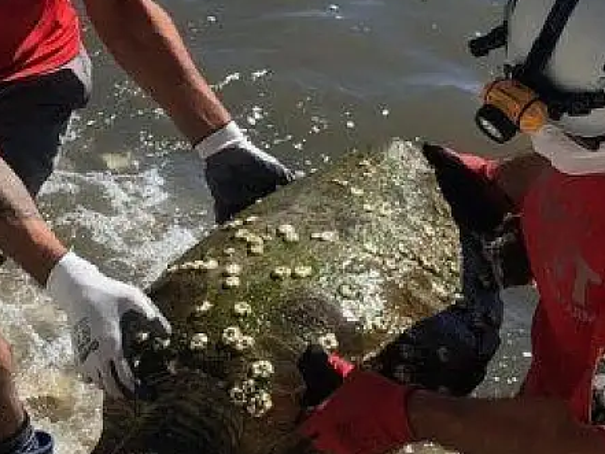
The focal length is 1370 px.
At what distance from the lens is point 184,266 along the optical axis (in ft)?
10.8

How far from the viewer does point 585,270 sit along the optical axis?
8.37 feet

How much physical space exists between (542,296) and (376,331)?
465 millimetres

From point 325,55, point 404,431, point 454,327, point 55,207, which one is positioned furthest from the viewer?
point 325,55

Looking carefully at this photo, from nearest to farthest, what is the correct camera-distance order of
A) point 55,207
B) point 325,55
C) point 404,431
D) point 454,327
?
1. point 404,431
2. point 454,327
3. point 55,207
4. point 325,55

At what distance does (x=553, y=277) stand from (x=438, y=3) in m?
4.67

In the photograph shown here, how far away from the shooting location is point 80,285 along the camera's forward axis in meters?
2.97

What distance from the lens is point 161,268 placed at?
17.5 ft

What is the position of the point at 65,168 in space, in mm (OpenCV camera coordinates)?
(-1023, -254, 5848)

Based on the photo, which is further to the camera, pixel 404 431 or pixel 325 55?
pixel 325 55

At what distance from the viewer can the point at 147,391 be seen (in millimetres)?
3077

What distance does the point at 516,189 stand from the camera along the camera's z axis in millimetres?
3327

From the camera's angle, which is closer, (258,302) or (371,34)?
(258,302)

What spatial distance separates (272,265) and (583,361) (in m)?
0.80

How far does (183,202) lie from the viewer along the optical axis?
226 inches

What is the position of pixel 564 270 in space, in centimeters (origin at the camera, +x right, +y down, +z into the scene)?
(48, 8, 262)

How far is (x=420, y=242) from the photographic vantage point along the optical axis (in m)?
3.36

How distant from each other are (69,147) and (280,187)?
2.53m

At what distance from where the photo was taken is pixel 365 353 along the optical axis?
313cm

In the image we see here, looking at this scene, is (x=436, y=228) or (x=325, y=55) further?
(x=325, y=55)

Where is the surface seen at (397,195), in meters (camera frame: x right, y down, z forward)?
(0.23, -0.08, 3.45)

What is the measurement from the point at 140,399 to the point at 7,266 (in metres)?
2.25

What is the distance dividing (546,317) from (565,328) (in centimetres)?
14
